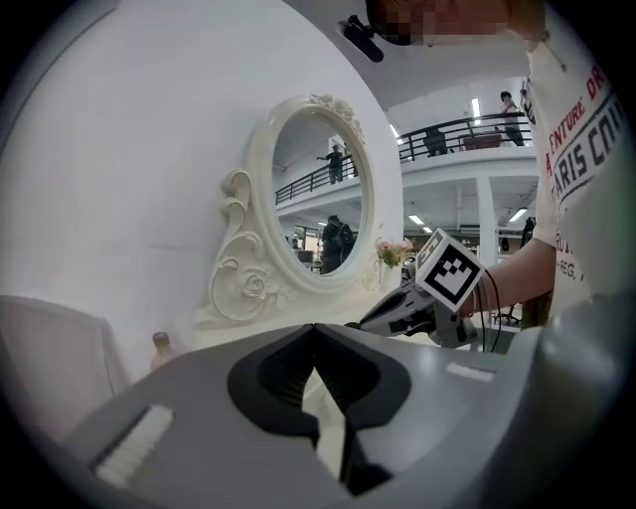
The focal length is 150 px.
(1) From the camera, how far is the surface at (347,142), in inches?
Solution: Depth: 21.3 in.
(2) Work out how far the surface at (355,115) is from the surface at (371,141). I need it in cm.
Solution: That's roughly 19.5 cm.
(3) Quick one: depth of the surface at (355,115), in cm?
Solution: Looks like 46.4 cm.
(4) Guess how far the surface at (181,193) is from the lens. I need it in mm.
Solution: 228 mm, roughly.
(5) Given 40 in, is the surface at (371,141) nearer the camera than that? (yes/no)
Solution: yes
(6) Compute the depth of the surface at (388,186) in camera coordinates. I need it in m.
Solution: 0.755 m, roughly.
